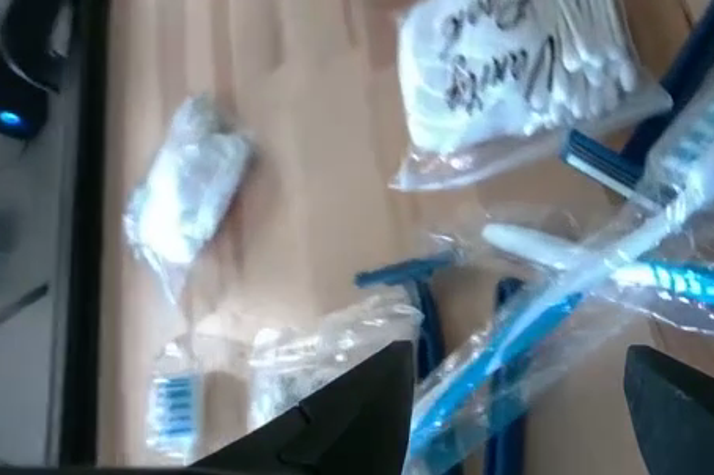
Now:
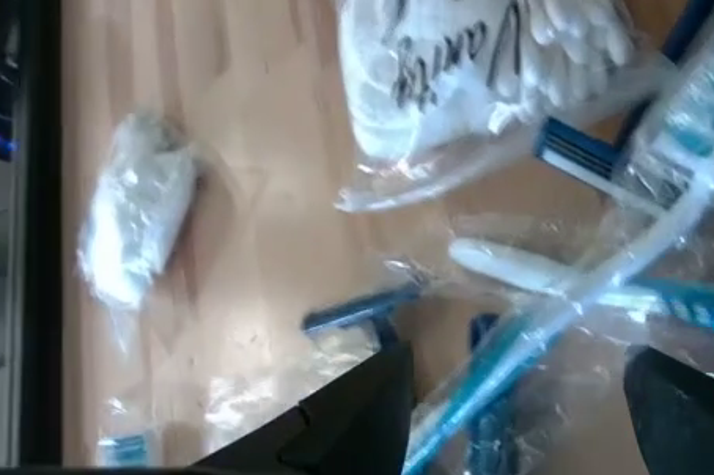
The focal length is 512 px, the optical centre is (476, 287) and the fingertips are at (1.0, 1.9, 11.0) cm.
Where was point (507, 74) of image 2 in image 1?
[540, 91]
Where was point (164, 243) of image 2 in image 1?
[217, 212]
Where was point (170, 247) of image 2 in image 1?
[221, 217]
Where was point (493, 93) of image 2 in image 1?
[527, 105]
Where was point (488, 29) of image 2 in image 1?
[528, 55]
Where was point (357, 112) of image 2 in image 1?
[412, 110]
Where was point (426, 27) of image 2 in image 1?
[478, 49]
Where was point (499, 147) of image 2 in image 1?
[529, 147]
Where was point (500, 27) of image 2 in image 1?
[538, 54]
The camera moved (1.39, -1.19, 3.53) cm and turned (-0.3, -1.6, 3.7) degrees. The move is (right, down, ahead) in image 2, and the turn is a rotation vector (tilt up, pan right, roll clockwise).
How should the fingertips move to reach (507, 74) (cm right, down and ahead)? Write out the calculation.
Match in image 1: (540, 91)
Lens distortion: small
With the camera's turn undone = (540, 91) rotated by (0.3, 1.6, -3.7) degrees = (542, 83)
Disparity in x = 542 - 507 = 35 px
Pixels from centre = 542 - 476 = 66 px
Depth = (focal length × move right - pixels from centre × move ahead) / disparity = (512 × 1.39 - 66 × 3.53) / 35 = (711.68 - 232.98) / 35 = 478.7 / 35 = 13.7 cm
Right of the camera = (x - centre x) × depth / focal length = (507 - 476) × 13.7 / 512 = 0.8 cm
Down from the camera = (y - centre y) × depth / focal length = (74 - 287) × 13.7 / 512 = -5.7 cm
Offset = (right, down, depth) - fingertips = (0.8, -5.7, 13.7) - (1.0, 1.9, 11.0) = (-0.2, -7.6, 2.7) cm
Would closing now pinch that exact spot? no
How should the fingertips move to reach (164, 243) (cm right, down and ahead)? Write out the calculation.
Match in image 1: (217, 212)
Lens distortion: small
With the camera's turn undone = (217, 212) rotated by (0.3, 1.6, -3.7) degrees = (230, 227)
Disparity in x = 230 - 164 = 66 px
Pixels from centre = 230 - 476 = -246 px
Depth = (focal length × move right - pixels from centre × move ahead) / disparity = (512 × 1.39 - (-246) × 3.53) / 66 = (711.68 - (-868.38)) / 66 = 1580.06 / 66 = 23.9 cm
Right of the camera = (x - centre x) × depth / focal length = (164 - 476) × 23.9 / 512 = -14.6 cm
Down from the camera = (y - centre y) × depth / focal length = (243 - 287) × 23.9 / 512 = -2.1 cm
Offset = (right, down, depth) - fingertips = (-14.6, -2.1, 23.9) - (1.0, 1.9, 11.0) = (-15.6, -4.0, 12.9) cm
Would closing now pinch that exact spot? no
